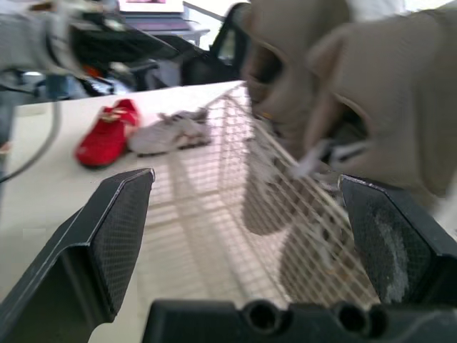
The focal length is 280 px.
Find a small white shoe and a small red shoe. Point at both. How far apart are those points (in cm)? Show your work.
Small white shoe: pixel (184, 130), depth ~ 50.7 cm
Small red shoe: pixel (111, 128), depth ~ 49.7 cm
Gap in the image plane ~ 12.8 cm
Depth gap = 50.7 - 49.7 = 1.0 cm
Distance = sqrt(gap in the image plane**2 + depth gap**2) = sqrt(12.8**2 + 1.0**2) = 12.8 cm
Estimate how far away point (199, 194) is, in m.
0.419
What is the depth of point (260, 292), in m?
0.324
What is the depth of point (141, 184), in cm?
9.1
